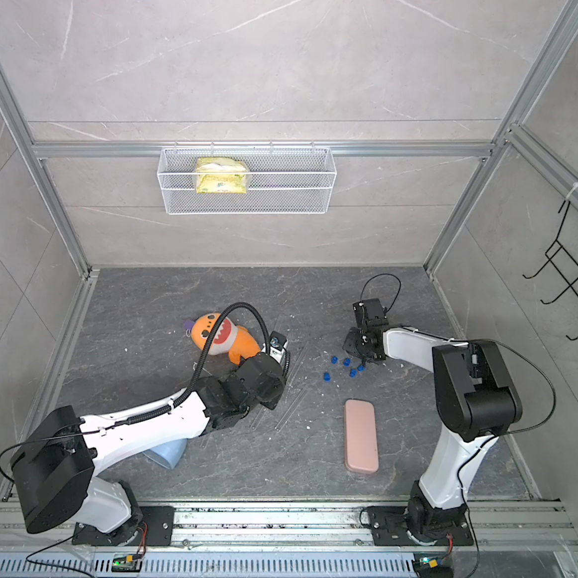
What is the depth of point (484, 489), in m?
0.81
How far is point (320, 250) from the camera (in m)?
1.23
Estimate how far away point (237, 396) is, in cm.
60.8
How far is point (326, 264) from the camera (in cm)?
126.4
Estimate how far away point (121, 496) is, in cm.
63.3
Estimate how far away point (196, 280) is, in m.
1.20
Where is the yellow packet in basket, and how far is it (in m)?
(229, 179), 0.880 m
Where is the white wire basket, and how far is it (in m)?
(227, 180), 0.875 m
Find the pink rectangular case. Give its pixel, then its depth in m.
(361, 441), 0.840 m
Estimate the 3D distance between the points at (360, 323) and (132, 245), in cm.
76.4
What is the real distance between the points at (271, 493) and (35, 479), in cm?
52.0
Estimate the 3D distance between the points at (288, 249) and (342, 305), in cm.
25.9
